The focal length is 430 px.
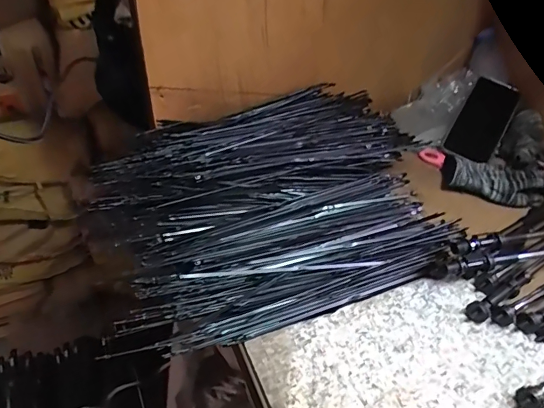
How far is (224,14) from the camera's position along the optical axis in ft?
1.868

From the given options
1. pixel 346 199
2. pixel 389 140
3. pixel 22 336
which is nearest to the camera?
pixel 346 199

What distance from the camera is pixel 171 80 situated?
24.11 inches

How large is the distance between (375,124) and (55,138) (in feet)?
2.359

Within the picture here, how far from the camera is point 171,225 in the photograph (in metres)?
0.474

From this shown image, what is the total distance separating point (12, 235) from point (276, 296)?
3.466ft

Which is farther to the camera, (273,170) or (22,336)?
(22,336)

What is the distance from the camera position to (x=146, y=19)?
0.524 meters

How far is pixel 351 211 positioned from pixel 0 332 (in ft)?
4.253

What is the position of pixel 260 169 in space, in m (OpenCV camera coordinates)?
(-0.014, -0.042, 0.516)

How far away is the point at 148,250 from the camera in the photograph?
18.22 inches

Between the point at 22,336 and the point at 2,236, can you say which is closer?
the point at 2,236

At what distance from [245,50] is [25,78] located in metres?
0.572

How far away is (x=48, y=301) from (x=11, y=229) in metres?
0.284

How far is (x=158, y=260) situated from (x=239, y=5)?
352mm

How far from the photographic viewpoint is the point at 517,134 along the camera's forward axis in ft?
2.131

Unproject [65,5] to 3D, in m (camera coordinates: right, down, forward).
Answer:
(-0.444, -0.427, 0.918)

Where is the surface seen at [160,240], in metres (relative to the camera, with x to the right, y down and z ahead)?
(-0.122, 0.040, 0.466)

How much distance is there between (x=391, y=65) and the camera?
0.750m

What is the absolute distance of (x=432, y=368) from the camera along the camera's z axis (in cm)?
37.0

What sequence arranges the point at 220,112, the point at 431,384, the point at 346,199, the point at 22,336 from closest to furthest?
the point at 431,384 < the point at 346,199 < the point at 220,112 < the point at 22,336

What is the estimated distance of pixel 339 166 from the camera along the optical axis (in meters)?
0.543

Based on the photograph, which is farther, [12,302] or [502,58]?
[12,302]
